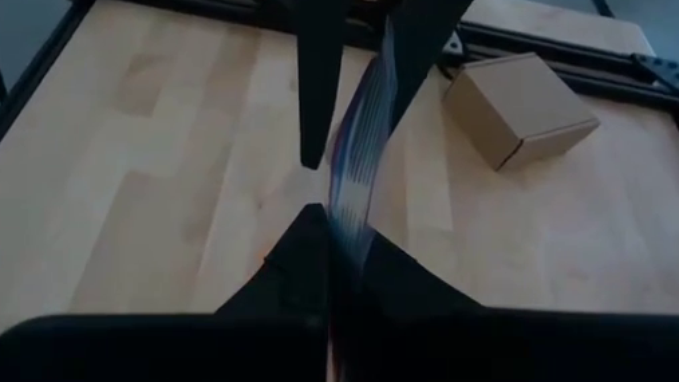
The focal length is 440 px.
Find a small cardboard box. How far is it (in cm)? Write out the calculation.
Location: (522, 117)
Endpoints: (480, 62), (552, 154)
Apparent size = sqrt((552 - 480)^2 + (154 - 62)^2) = 117 px
Physical size ≈ 11.9 cm
Depth = focal length * physical size / apparent size = 440 * 11.9 / 117 = 44.8 cm
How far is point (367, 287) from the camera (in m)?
0.067
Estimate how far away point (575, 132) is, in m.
0.432
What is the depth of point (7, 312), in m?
0.308
